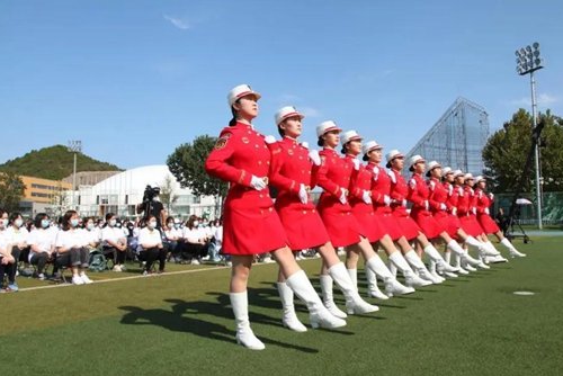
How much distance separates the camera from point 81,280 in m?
11.3

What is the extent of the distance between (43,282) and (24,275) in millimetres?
2147

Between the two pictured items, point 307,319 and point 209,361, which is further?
point 307,319

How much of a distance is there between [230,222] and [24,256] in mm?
10362

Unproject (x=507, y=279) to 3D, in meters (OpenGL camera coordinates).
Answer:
(4.22, -1.72, -9.56)

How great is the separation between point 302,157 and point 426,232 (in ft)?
14.8

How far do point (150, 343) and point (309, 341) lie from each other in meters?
1.56

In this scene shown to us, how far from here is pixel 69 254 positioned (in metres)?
11.8

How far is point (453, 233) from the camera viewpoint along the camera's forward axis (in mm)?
10401

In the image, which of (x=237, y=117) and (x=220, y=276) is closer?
(x=237, y=117)

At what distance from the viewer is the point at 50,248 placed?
12.9 m

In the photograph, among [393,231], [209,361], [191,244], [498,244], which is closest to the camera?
[209,361]

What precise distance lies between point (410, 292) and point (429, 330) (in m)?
2.26

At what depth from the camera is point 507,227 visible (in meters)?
22.0

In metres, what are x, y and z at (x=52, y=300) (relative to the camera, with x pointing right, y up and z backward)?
(-3.69, -1.81, -8.54)

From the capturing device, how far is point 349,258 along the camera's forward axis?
280 inches

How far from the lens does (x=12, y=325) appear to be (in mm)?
6298

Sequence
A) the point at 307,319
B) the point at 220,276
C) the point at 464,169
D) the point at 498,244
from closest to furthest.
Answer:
the point at 307,319 < the point at 220,276 < the point at 498,244 < the point at 464,169

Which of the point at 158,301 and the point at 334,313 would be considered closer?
the point at 334,313

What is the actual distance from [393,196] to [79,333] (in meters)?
5.21

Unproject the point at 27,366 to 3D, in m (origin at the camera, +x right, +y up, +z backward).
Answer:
(-2.11, -1.49, -4.42)

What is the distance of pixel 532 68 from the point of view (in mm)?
39387

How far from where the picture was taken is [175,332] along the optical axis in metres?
5.68
